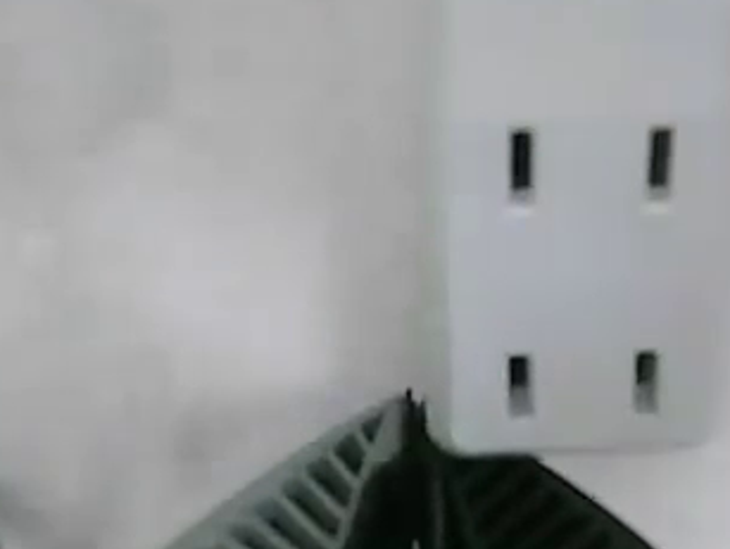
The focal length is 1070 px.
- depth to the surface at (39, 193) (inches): 4.7
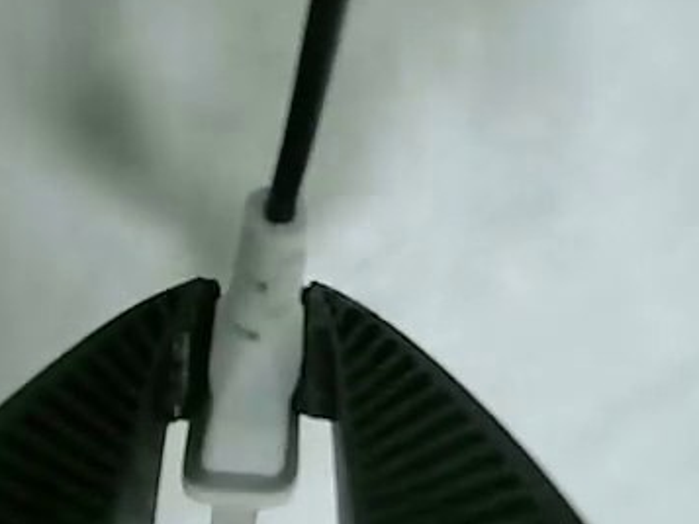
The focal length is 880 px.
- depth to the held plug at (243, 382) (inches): 4.7
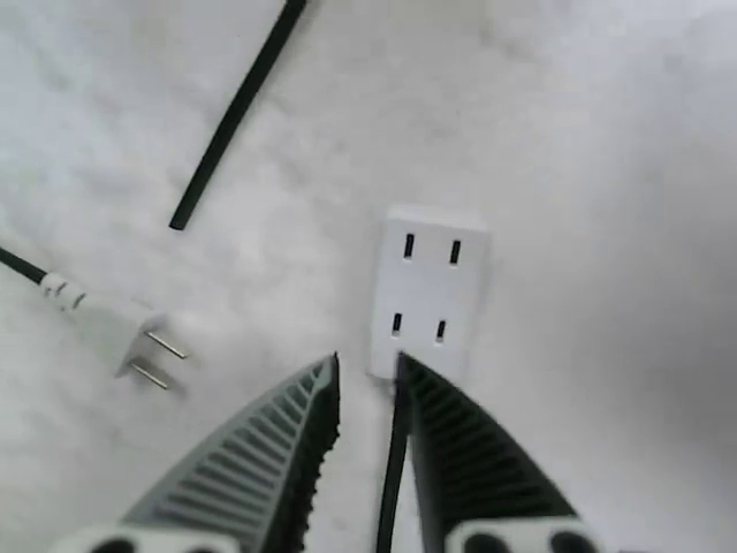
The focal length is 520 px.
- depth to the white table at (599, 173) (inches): 5.6
